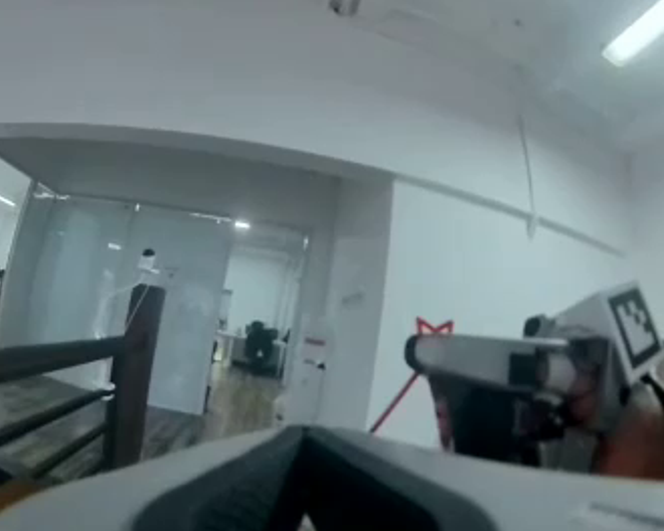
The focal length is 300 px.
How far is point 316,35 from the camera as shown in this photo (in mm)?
1893

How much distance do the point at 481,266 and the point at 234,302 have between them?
3988 millimetres

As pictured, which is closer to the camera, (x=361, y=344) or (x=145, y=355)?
(x=145, y=355)

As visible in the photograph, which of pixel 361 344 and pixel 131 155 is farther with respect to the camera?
pixel 131 155

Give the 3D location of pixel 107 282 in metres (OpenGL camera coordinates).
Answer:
(-2.783, -0.197, -3.161)

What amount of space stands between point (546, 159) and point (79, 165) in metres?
5.229

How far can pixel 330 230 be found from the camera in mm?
3978

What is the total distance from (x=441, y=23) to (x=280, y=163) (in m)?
1.629

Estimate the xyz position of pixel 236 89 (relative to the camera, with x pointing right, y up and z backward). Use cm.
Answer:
(-56.7, 110.8, -168.1)

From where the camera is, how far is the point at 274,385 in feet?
17.499

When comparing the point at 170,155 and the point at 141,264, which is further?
the point at 170,155

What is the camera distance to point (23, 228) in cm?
260.4

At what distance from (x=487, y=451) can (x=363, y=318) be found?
186.2cm

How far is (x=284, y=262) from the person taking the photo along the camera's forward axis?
195.87 inches

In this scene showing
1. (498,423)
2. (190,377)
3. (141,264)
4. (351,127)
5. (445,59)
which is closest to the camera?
(498,423)

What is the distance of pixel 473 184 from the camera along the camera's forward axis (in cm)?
194.8

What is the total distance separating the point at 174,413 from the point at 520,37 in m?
4.898

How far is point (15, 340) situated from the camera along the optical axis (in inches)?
97.06

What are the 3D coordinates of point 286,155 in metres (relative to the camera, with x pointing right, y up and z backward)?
(-0.262, 0.666, -1.761)

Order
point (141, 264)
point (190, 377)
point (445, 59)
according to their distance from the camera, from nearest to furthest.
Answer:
point (141, 264)
point (445, 59)
point (190, 377)

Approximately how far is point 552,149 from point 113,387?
3403 millimetres

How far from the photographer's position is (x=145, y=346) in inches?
56.32

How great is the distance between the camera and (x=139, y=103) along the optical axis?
152.8 cm
